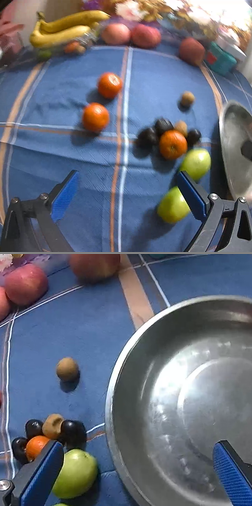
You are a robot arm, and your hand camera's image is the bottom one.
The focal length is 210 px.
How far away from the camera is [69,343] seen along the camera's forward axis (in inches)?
9.86

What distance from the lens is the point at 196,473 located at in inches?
6.37

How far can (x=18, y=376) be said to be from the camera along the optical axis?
0.255 m

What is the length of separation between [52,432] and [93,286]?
215 millimetres

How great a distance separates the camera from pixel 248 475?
71 millimetres

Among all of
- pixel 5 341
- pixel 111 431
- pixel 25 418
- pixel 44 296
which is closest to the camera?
pixel 111 431

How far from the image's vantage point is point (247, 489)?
2.55 inches

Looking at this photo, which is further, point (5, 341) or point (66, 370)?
point (5, 341)

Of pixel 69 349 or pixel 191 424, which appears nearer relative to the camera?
pixel 191 424

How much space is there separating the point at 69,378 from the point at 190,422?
5.27 inches

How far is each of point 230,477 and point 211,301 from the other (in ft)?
0.573

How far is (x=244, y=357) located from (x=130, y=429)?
139 mm

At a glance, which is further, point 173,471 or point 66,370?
point 66,370

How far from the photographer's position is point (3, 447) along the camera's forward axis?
0.220 m

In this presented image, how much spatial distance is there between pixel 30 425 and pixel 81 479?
8.6 cm

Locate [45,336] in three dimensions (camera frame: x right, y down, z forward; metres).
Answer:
(-0.112, -0.061, 0.269)

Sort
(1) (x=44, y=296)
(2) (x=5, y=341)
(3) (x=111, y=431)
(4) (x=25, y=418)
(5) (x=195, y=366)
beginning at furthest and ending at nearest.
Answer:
(1) (x=44, y=296) > (2) (x=5, y=341) > (4) (x=25, y=418) > (5) (x=195, y=366) > (3) (x=111, y=431)

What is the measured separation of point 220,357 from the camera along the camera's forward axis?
0.199 m

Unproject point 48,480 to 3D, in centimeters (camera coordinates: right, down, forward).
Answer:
(-3.8, 4.8, 8.7)

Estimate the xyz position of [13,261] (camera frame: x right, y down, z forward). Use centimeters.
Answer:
(-21.4, -22.3, 30.0)

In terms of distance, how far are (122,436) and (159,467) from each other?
0.044 m

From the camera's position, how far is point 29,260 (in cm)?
30.8

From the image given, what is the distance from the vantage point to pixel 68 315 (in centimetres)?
27.3
